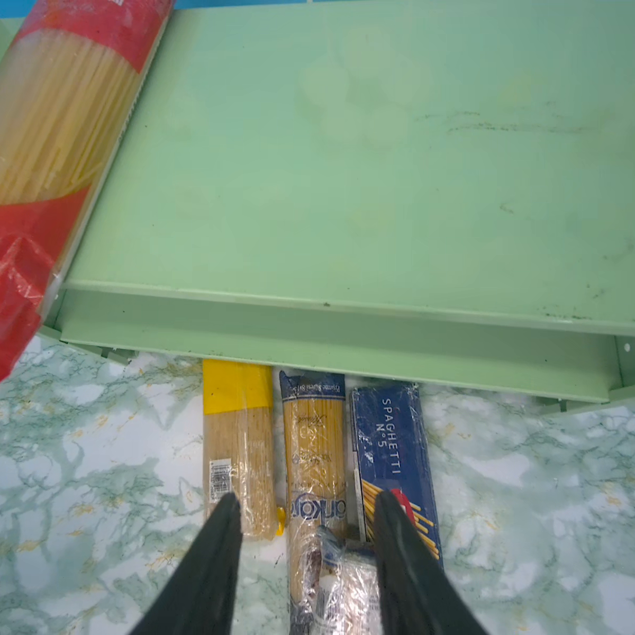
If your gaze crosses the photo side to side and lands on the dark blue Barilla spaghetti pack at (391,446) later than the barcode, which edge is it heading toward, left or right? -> right
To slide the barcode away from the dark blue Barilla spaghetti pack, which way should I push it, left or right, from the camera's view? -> left
